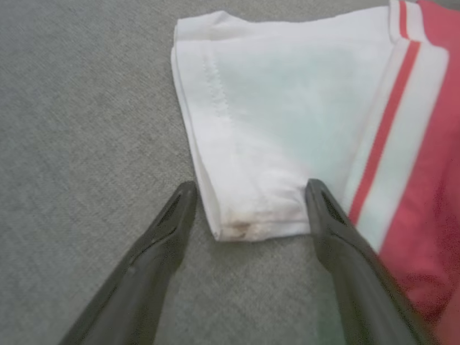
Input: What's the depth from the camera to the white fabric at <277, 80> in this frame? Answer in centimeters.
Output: About 12.7 cm
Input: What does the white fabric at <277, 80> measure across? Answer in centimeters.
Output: About 7.7 cm
